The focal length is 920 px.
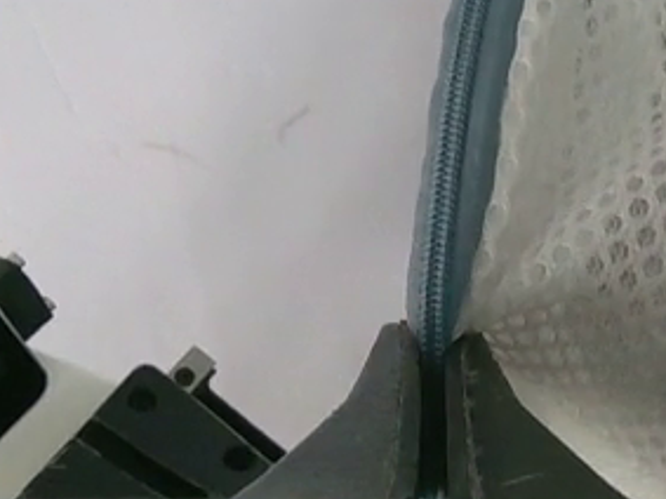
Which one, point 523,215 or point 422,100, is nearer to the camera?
point 523,215

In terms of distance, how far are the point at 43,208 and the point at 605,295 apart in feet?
2.023

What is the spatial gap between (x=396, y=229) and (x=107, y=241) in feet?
0.733

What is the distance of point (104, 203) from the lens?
69.8 cm

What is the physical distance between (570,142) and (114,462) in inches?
6.60

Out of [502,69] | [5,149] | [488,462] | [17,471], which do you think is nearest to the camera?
[488,462]

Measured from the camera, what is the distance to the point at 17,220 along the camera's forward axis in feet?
2.267

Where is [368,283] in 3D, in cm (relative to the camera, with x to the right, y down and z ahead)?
(2.8, 2.6, 76.2)

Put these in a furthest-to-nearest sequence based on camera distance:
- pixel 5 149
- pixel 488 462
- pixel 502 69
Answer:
1. pixel 5 149
2. pixel 502 69
3. pixel 488 462

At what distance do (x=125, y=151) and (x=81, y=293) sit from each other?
115 mm

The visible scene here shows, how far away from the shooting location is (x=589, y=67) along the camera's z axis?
0.134 meters

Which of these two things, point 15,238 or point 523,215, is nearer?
point 523,215

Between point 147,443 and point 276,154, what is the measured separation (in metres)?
0.474

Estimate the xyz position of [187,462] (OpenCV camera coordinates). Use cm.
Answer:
(-3.9, 5.6, 25.1)

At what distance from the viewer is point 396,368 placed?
0.118 m

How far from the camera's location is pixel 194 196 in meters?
0.710

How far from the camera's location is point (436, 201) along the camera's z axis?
0.415 feet

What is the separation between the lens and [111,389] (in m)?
0.279

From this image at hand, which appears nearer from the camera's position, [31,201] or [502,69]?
[502,69]

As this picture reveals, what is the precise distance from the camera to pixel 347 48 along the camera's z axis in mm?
691

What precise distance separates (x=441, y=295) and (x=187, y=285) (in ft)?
2.038

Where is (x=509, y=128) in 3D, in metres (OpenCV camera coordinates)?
(0.025, -0.018, 0.128)

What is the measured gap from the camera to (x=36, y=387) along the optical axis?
0.900ft
